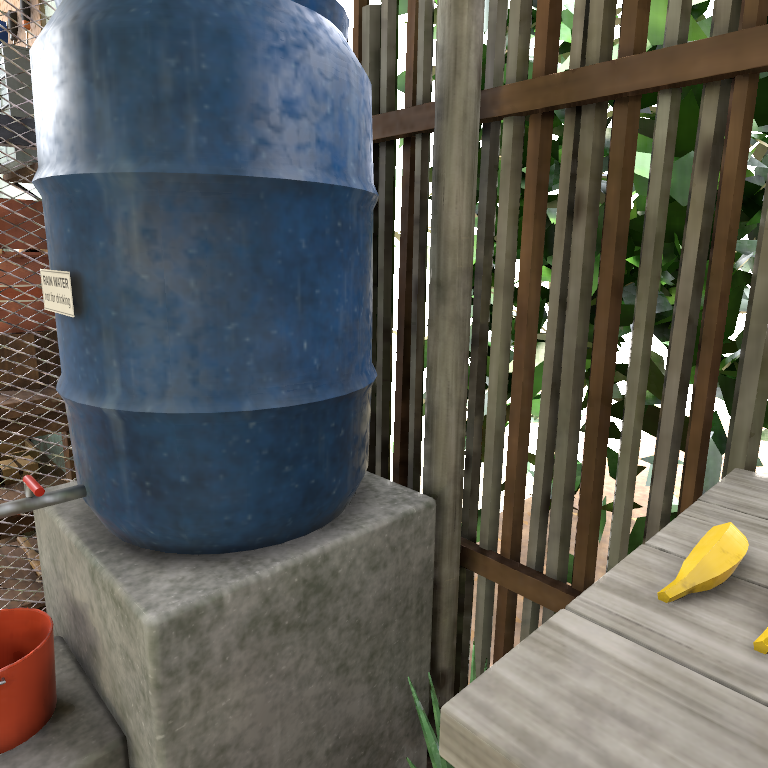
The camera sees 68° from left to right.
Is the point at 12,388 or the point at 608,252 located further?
the point at 12,388

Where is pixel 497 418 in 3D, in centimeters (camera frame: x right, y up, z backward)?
(22.7, -6.9, -114.3)

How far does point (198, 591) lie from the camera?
0.756 m

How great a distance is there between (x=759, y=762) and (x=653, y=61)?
868mm

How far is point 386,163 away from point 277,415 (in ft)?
2.396

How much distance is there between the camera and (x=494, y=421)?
3.757 feet

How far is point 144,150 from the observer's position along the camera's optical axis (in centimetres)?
69.2

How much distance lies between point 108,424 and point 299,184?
0.418m

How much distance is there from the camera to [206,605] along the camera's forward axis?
2.441 feet

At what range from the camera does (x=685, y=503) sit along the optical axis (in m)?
0.907

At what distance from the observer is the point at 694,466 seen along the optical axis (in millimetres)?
889

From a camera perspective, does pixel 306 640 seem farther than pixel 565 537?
No

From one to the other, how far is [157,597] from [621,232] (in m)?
0.874

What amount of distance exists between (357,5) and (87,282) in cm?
93.6

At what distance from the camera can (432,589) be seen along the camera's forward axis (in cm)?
109.4

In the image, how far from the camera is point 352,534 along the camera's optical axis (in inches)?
36.22

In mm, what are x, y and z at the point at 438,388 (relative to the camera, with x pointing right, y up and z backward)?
(101, -8, -1063)

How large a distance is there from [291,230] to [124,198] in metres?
0.206

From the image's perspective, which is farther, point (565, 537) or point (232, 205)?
point (565, 537)

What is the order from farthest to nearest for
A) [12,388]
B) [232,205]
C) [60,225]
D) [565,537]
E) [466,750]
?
[12,388] → [565,537] → [60,225] → [232,205] → [466,750]

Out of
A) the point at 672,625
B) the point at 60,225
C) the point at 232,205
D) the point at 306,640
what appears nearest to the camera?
the point at 672,625

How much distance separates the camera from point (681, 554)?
20.13 inches

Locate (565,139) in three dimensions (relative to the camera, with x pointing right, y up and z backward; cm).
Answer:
(30.8, 41.5, -97.1)
